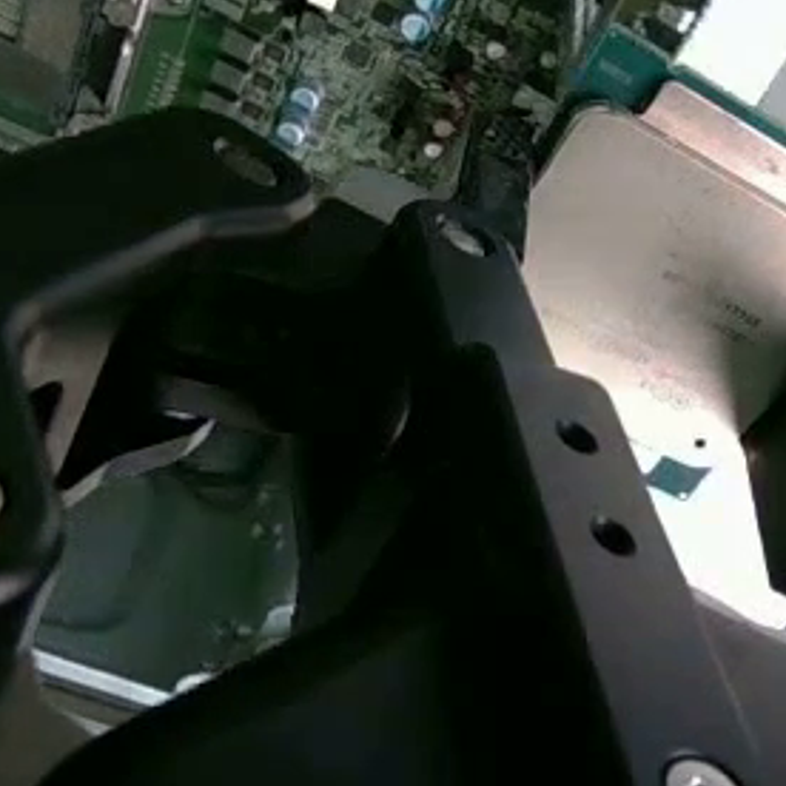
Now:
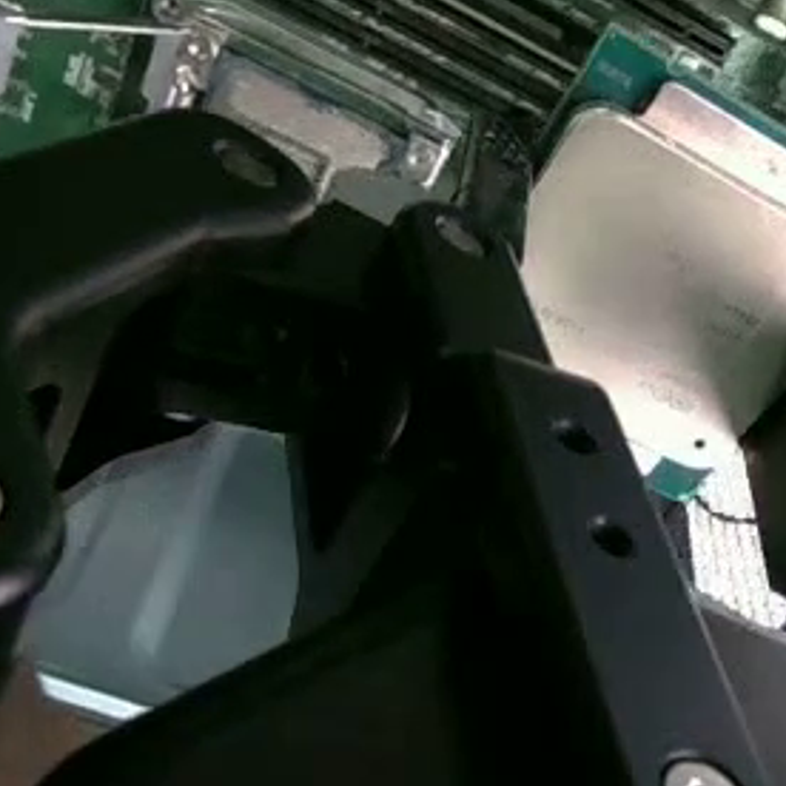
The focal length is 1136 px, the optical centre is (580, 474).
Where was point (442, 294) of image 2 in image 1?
on the gripper
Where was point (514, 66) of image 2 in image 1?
out of view
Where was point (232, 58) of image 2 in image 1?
out of view
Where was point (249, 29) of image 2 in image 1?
out of view
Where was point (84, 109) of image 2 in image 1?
out of view
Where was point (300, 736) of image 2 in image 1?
on the gripper
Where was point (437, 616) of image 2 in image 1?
on the gripper
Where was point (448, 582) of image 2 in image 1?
on the gripper
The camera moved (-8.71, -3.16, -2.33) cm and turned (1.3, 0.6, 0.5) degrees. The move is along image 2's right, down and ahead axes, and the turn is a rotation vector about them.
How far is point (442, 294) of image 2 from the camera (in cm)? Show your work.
Same point in image 1: it moves with the camera, so can't triangulate
Estimated depth ≈ 10.2 cm
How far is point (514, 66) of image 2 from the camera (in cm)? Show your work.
Same point in image 1: out of view, so can't triangulate
Estimated depth ≈ 33.5 cm
